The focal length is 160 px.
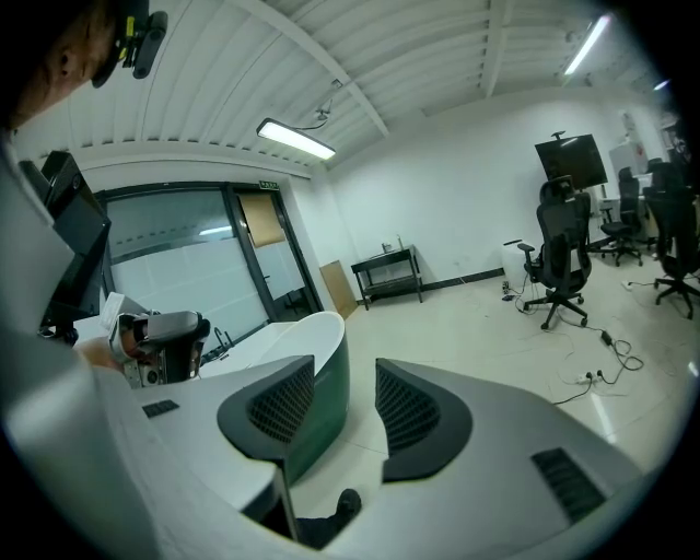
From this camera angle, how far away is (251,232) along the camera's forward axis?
83.25 inches

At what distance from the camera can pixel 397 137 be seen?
6.948 ft

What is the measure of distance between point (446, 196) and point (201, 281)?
3445 mm

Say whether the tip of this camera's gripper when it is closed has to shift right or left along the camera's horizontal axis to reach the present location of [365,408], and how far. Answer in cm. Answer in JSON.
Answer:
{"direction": "right", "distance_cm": 13.8}

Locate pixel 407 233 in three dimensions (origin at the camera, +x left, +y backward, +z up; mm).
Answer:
(-981, -2588, 734)

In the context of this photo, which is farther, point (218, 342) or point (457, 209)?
point (457, 209)

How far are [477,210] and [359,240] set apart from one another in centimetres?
202.3

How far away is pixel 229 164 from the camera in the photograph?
5.517 feet

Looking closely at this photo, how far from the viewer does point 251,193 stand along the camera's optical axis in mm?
2190

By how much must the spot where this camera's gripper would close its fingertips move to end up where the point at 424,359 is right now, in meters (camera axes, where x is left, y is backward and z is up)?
(-0.681, -1.179, -0.659)

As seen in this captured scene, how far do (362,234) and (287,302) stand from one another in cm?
176.8

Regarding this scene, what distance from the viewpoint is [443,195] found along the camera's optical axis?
2125 mm

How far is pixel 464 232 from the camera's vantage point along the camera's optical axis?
2144 mm

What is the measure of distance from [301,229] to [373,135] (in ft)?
6.676

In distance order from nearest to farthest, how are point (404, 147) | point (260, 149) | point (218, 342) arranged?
1. point (218, 342)
2. point (260, 149)
3. point (404, 147)

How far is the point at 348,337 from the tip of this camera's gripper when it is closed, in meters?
2.214

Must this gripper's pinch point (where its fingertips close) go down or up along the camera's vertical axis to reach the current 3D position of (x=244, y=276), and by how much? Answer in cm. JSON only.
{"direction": "up", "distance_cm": 7.8}

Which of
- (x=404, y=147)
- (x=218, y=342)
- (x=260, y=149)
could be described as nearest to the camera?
(x=218, y=342)

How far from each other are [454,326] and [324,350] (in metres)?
1.353

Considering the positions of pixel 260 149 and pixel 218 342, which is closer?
pixel 218 342

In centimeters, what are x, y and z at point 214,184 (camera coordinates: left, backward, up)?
(184.4, -174.4, 130.3)

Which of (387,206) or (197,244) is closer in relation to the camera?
(197,244)

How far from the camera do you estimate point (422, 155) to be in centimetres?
206.2

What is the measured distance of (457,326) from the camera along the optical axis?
4.937 feet

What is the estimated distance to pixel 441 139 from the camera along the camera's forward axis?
1.836m

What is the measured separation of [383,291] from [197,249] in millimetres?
2633

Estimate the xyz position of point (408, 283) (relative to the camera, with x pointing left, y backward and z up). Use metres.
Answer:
(-0.898, -2.362, -0.086)
